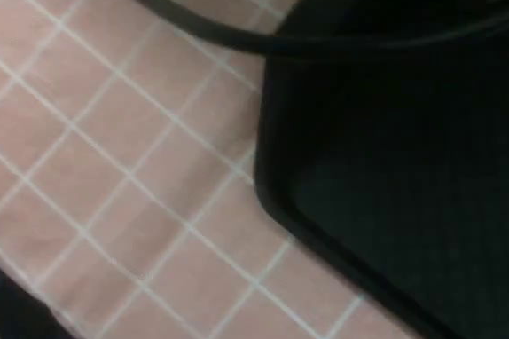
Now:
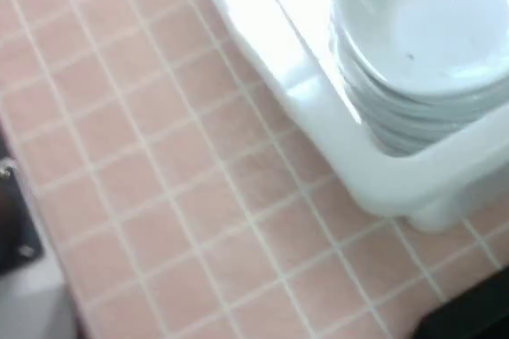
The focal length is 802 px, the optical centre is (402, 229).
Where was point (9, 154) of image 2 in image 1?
out of view
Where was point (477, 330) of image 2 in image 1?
[333, 32]
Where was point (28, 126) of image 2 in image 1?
out of view
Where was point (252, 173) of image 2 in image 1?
out of view
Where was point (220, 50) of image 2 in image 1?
out of view
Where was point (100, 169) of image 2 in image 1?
out of view
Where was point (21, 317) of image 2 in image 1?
out of view
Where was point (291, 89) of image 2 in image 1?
out of view
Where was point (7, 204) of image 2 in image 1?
out of view
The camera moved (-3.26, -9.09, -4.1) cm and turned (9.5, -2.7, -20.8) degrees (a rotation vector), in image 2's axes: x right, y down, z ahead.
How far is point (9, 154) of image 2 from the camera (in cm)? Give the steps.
Same point in image 1: out of view, so can't triangulate
Depth by eye ≈ 57.6 cm
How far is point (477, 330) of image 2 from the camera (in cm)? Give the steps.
Same point in image 1: (333, 32)
Lens distortion: small
Corrected for the turn = (333, 32) rotated by (-9.5, 2.7, 20.8) degrees = (420, 162)
Shift in y = 162 - 330 = -168 px
Pixels from centre = 162 - 229 = -67 px
Depth = (focal length · move down - pixels from centre · move ahead) / shift = (802 · (-9.09) - (-67) · (-4.1)) / (-168) = (-7290.18 - 274.7) / (-168) = -7564.88 / (-168) = 45.0 cm
